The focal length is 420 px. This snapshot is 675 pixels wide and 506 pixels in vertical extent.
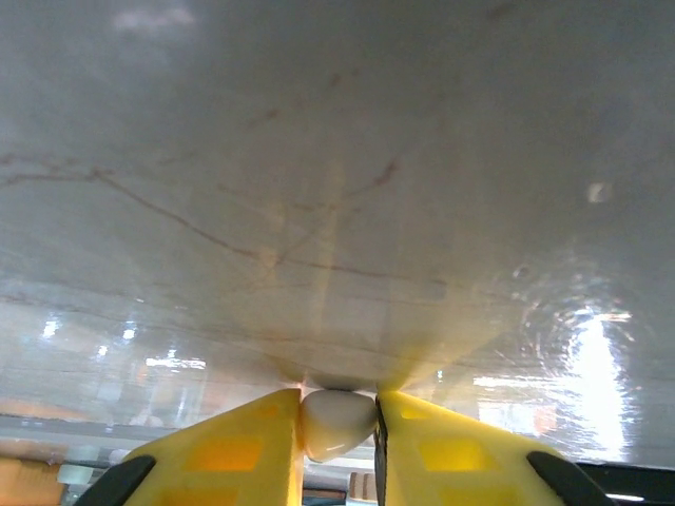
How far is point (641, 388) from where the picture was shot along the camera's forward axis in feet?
0.231

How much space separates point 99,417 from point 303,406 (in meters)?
0.144

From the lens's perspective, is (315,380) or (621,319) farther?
(315,380)

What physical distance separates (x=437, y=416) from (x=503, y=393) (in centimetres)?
1.6

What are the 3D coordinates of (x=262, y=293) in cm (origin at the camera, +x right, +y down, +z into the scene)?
(-0.8, 0.5, 4.9)

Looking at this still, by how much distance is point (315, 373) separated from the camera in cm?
7.9

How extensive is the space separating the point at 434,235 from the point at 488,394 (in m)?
0.061

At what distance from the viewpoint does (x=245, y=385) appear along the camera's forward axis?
94 mm

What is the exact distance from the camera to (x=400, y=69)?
0.023m

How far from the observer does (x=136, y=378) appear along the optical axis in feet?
0.326

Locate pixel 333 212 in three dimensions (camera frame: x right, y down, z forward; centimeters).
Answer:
(0.0, -0.3, 3.4)

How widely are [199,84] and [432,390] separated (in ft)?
0.246

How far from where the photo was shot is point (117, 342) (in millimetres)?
73

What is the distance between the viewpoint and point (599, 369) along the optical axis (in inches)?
2.49

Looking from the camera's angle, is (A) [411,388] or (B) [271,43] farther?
(A) [411,388]

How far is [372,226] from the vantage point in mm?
35

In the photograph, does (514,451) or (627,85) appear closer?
(627,85)

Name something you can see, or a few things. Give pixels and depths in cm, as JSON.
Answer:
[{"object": "small white earbud", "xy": [338, 422], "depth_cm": 8.0}]
